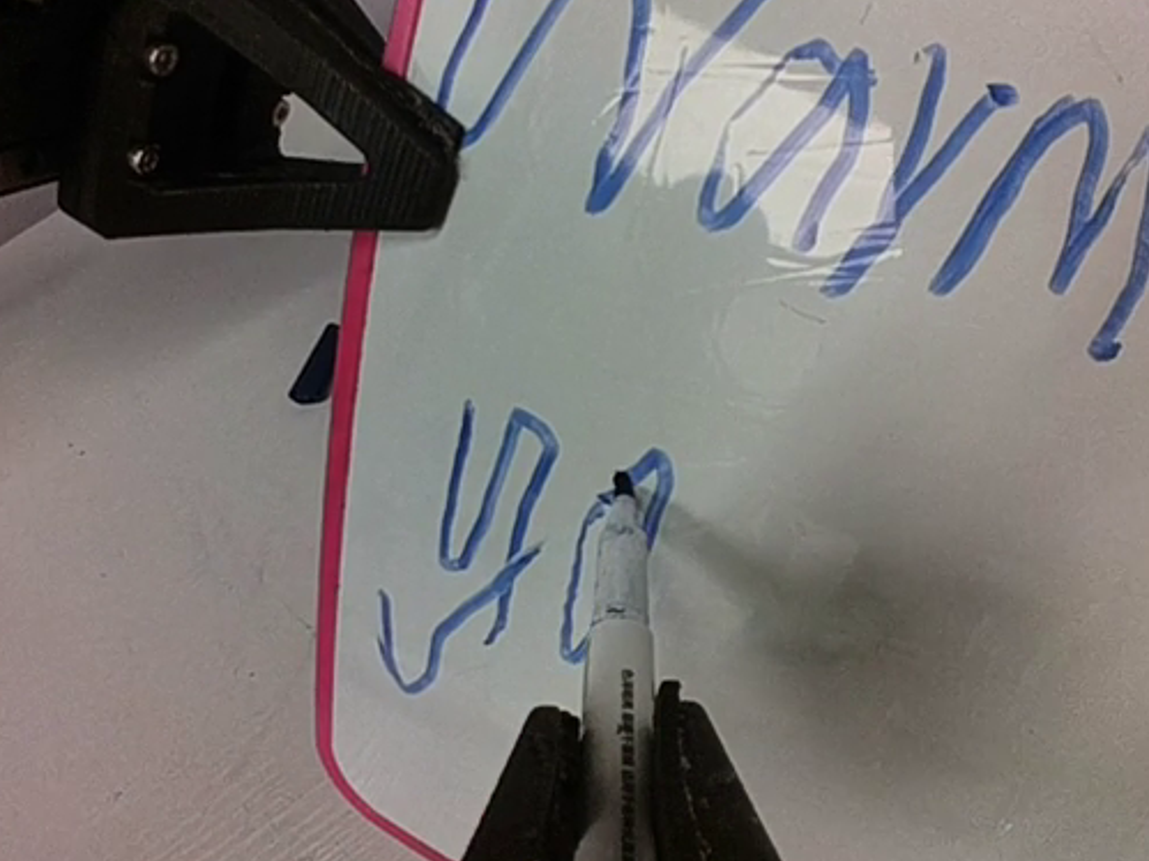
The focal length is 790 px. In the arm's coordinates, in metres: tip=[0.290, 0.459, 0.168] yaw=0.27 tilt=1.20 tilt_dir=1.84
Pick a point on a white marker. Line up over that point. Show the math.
White marker: pixel (615, 855)
Where the gripper would land: (628, 736)
Gap right in the picture ~ -0.002 m
Gap up in the picture ~ -0.017 m
Picture right, in the arm's axes = (cos(yaw), sin(yaw)) = (cos(0.27), sin(0.27)) = (0.964, 0.267)
Picture up, in the arm's axes = (-sin(yaw), cos(yaw)) = (-0.267, 0.964)
Move = gap right * picture right + gap up * picture up = -0.002 * (0.964, 0.267) + (-0.017) * (-0.267, 0.964) = (0.003, -0.017) m
Goal = tip + move = (0.290, 0.459) + (0.003, -0.017) = (0.293, 0.442) m
Length of the move = sqrt(0.003**2 + (-0.017)**2) = 0.017 m
Lined up to begin with (within 0.02 m)? 0.017 < 0.02, so yes
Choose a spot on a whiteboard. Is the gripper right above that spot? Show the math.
Whiteboard: pixel (908, 212)
Where the gripper would land: (628, 736)
Gap right in the picture ~ 0.043 m
Gap up in the picture ~ 0.064 m
Picture right, in the arm's axes = (cos(yaw), sin(yaw)) = (cos(0.27), sin(0.27)) = (0.964, 0.267)
Picture up, in the arm's axes = (-sin(yaw), cos(yaw)) = (-0.267, 0.964)
Move = gap right * picture right + gap up * picture up = 0.043 * (0.964, 0.267) + 0.064 * (-0.267, 0.964) = (0.024, 0.073) m
Goal = tip + move = (0.290, 0.459) + (0.024, 0.073) = (0.314, 0.532) m
Length of the move = sqrt(0.024**2 + 0.073**2) = 0.077 m
Lined up (within 0.02 m)? 0.077 >= 0.02, so no
